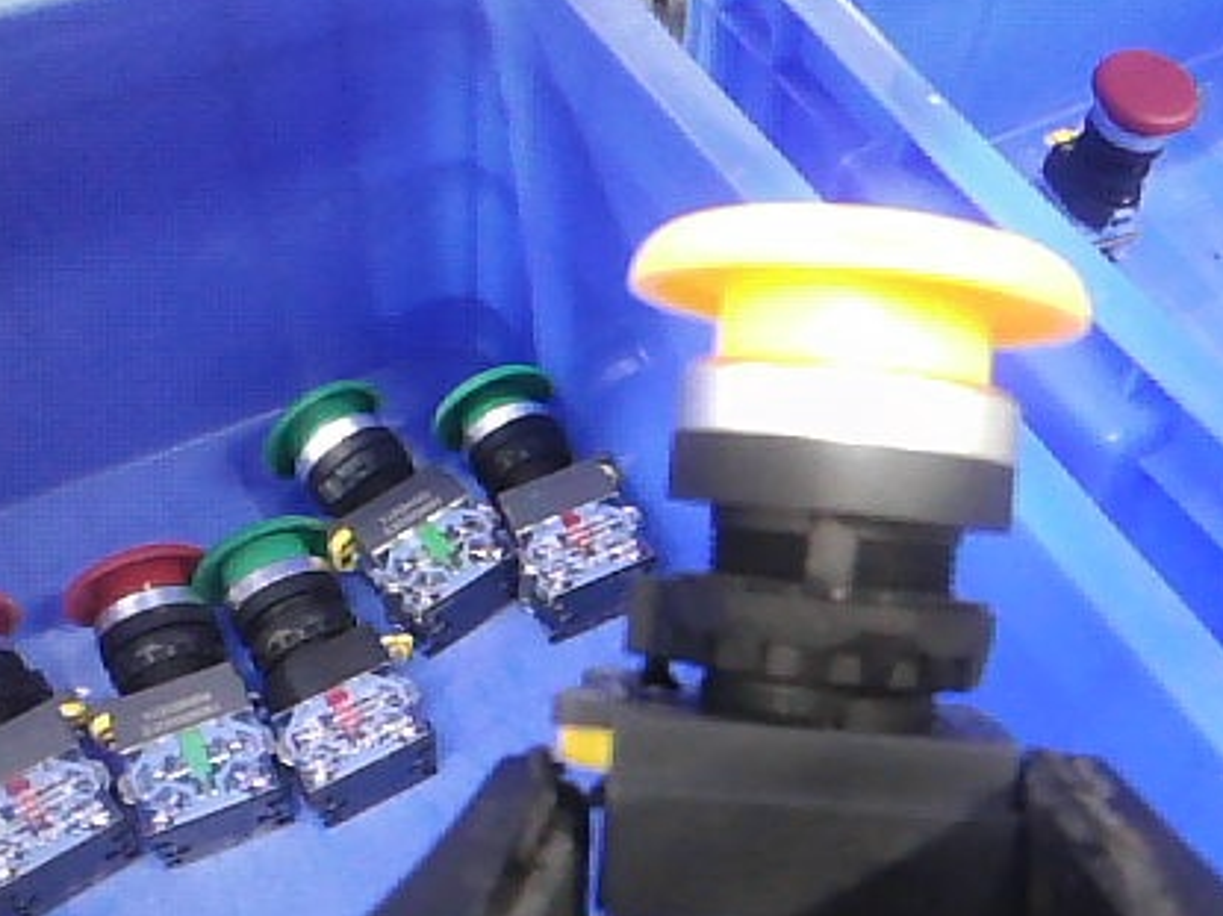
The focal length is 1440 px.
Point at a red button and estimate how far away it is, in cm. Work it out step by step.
Position in the image: (1147, 92)
Edges: (1094, 92), (1197, 92)
Span in the image = 1197 - 1094 = 103 px
Physical span: about 3.4 cm
Depth = focal length * physical span / span in the image = 1440 * 3.4 / 103 = 47.5 cm
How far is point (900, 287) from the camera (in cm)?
10.4
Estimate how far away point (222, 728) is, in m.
0.364
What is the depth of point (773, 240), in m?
0.103
